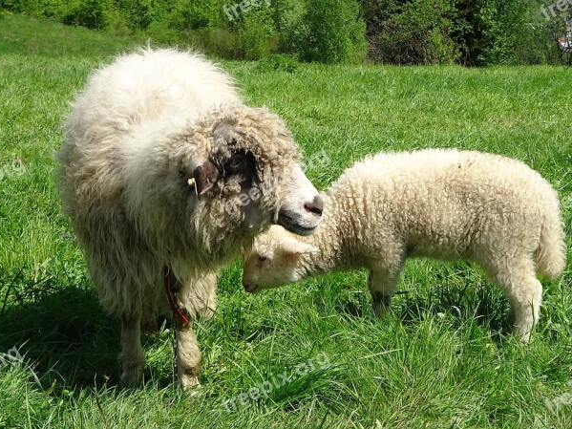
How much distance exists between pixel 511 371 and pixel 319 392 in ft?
2.83

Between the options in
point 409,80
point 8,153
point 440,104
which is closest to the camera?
point 8,153

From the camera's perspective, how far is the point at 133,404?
2823 mm

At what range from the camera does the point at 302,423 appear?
8.96ft

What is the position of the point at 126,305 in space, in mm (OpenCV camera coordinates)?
(-737, 419, 3151)

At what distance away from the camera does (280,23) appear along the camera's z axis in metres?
27.7

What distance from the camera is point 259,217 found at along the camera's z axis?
2723mm

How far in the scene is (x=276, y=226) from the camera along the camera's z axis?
3.75m

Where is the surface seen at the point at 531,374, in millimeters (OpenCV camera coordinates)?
(1103, 717, 3035)

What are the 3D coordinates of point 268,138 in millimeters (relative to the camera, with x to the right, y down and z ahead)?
(-67, -297, 2640)

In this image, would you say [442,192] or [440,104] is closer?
[442,192]

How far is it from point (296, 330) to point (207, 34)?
2550cm

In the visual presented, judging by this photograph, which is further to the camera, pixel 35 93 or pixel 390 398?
pixel 35 93

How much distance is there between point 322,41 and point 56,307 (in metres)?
23.1

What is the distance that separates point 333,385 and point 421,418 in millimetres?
409

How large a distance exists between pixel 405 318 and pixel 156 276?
58.2 inches

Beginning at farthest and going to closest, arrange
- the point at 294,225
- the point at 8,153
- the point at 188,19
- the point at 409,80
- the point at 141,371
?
the point at 188,19 → the point at 409,80 → the point at 8,153 → the point at 141,371 → the point at 294,225

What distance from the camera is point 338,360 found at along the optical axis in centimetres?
304

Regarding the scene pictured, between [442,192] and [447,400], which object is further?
[442,192]

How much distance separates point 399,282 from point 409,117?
448cm

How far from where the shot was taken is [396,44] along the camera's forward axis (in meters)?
24.0

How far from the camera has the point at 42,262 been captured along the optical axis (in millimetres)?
4122

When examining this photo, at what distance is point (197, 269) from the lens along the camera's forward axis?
3.04 meters
